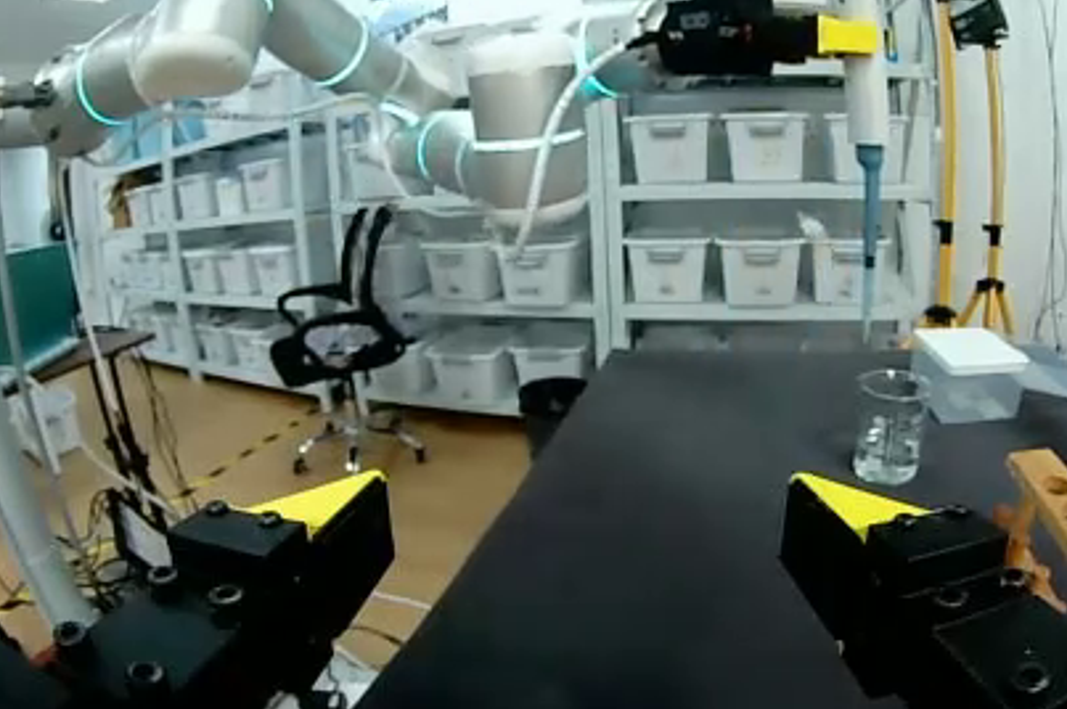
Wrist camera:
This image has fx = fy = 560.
Is the breadth of the white box @ (671, 144) smaller than 0.4 meters?
yep
Need depth of the white box @ (671, 144) from the camera. Report lengths in meters.
From where the picture was taken, the white box @ (671, 144) is about 1.82 meters away.
